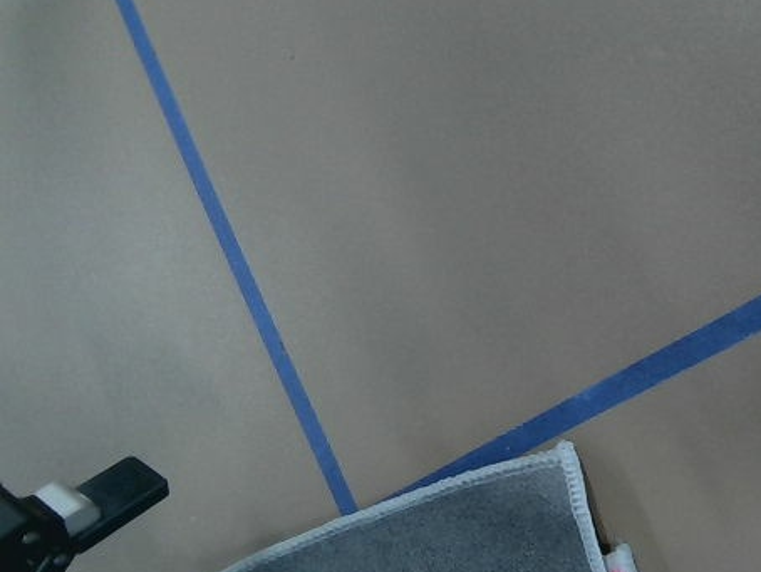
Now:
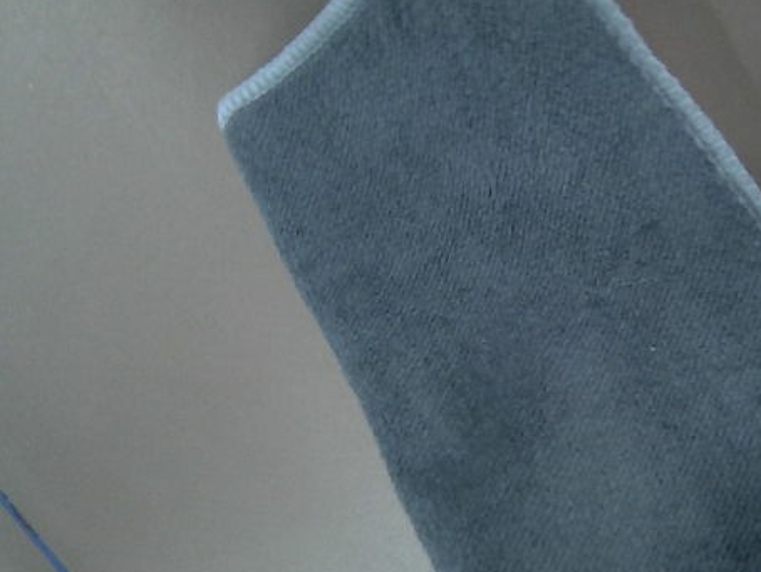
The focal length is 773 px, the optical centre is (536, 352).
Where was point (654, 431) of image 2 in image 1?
out of view
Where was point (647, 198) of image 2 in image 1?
out of view
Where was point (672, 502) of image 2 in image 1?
out of view
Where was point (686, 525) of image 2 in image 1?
out of view
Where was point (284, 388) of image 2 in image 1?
out of view
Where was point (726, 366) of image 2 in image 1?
out of view
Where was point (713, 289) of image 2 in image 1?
out of view
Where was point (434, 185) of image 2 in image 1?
out of view
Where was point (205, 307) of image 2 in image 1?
out of view
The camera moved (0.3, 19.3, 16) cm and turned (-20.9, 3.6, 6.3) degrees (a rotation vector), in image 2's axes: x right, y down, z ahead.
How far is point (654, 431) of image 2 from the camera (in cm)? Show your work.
Same point in image 1: out of view, so can't triangulate
Depth ≈ 20.9 cm
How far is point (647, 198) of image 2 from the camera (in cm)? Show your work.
Same point in image 1: out of view, so can't triangulate
Depth ≈ 20.4 cm
